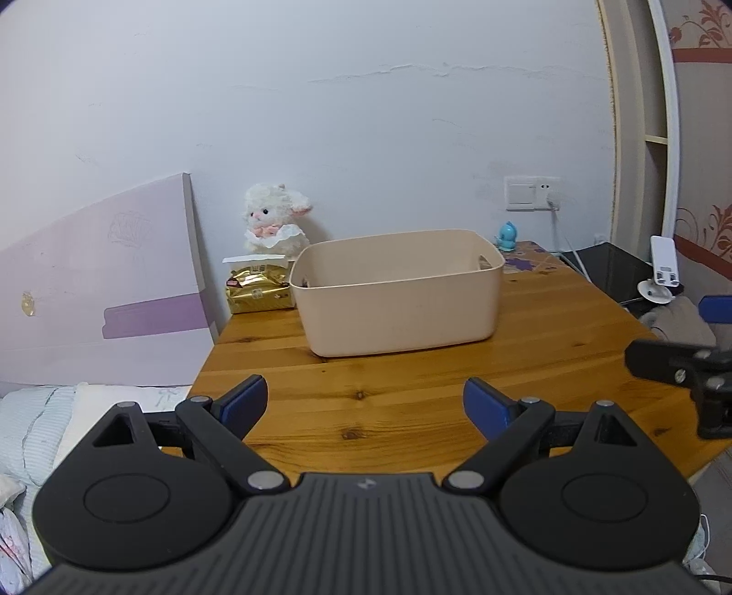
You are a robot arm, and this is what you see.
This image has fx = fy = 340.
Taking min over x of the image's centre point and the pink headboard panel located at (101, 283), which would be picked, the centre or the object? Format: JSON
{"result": "the object"}
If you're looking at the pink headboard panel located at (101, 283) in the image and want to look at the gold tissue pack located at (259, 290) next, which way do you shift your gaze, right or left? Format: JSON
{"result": "right"}
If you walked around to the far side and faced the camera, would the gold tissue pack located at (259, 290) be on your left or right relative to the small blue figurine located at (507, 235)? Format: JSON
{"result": "right"}
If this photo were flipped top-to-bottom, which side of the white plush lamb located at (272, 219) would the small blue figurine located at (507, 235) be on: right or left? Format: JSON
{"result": "right"}
